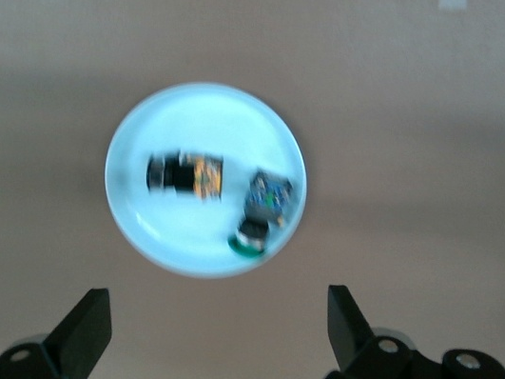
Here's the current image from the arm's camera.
* **the light blue plate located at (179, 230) sideways correction:** left: 6 centimetres
* **forward reach from the jaw tips to the light blue plate:** 20 centimetres
